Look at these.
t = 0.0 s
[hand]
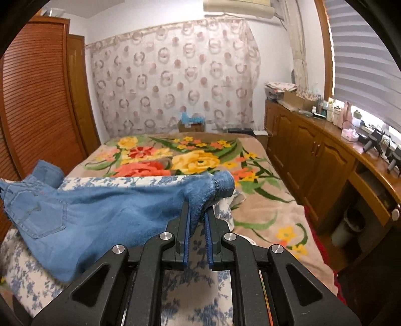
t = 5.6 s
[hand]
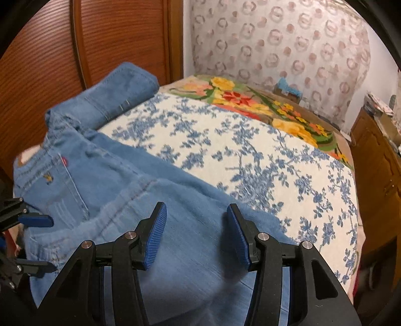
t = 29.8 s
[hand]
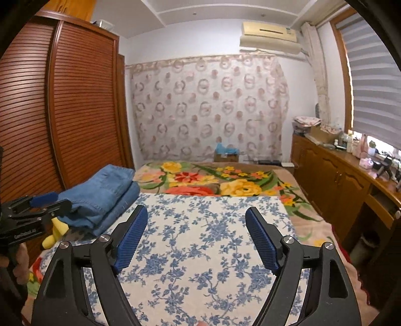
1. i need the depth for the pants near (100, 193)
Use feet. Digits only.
1.3
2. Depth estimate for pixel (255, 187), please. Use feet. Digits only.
3.6
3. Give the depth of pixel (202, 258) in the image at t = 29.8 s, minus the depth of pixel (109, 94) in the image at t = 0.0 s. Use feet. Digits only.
-4.8
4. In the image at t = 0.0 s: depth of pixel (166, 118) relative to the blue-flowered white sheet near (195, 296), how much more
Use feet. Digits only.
6.1
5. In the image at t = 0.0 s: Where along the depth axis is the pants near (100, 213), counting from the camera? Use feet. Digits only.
0.4
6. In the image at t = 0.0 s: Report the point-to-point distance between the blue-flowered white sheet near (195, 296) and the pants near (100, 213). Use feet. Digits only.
0.6
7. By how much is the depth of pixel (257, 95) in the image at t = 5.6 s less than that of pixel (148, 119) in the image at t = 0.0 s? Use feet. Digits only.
3.2
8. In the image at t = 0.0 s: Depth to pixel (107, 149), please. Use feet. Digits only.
4.0
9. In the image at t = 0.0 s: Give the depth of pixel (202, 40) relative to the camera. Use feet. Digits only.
4.7
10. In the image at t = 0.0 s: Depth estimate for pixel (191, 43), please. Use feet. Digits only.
4.8
